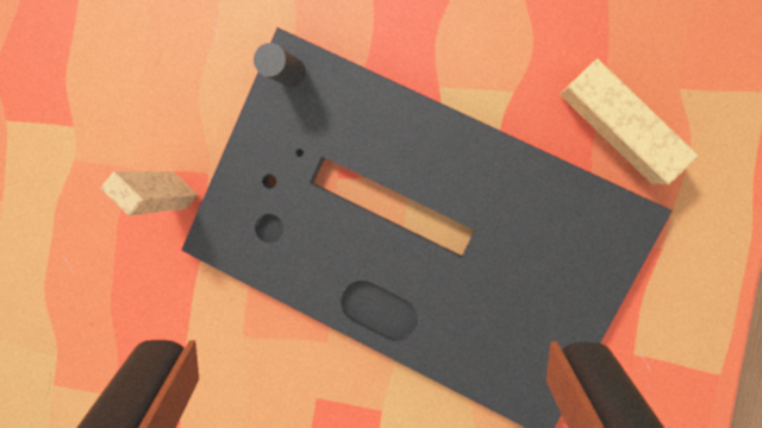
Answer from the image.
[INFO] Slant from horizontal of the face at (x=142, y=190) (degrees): 89°
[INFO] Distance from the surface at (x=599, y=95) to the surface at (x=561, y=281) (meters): 0.089 m
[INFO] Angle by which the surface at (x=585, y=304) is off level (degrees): 0°
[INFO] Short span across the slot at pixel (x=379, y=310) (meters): 0.023 m
